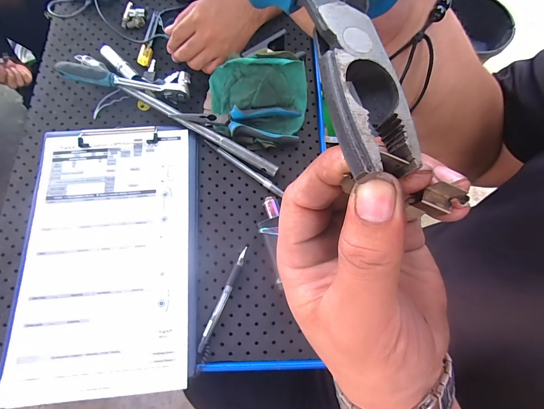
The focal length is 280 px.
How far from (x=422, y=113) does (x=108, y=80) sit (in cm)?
43.4

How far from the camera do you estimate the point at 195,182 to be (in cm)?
41.7

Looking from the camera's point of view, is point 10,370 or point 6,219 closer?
point 10,370

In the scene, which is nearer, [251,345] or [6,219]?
[251,345]

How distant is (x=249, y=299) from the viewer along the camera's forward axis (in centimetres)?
37.5

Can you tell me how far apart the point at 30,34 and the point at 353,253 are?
1485 mm

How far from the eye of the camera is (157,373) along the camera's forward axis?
334 millimetres

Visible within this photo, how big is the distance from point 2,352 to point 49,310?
75mm

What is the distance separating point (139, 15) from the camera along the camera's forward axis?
494 mm

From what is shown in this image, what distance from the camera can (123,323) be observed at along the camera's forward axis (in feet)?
1.163

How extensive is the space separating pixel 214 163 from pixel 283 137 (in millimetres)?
111

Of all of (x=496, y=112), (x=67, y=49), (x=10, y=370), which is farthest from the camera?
(x=67, y=49)

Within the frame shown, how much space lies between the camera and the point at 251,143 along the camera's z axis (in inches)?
17.00

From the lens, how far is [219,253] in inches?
15.42

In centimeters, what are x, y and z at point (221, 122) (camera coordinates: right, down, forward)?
(-7.6, -12.2, 42.2)

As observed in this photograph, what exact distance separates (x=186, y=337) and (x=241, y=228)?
15.3cm

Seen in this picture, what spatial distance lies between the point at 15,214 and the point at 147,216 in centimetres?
18.7

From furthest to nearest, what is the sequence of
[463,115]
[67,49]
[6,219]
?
[67,49], [6,219], [463,115]

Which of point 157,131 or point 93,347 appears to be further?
point 157,131

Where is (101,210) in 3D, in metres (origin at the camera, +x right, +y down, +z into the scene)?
(-0.239, 0.009, 0.398)

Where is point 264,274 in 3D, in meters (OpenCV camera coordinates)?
(-0.010, 0.094, 0.383)

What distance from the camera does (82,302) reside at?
361 millimetres

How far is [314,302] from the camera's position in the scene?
0.414 ft
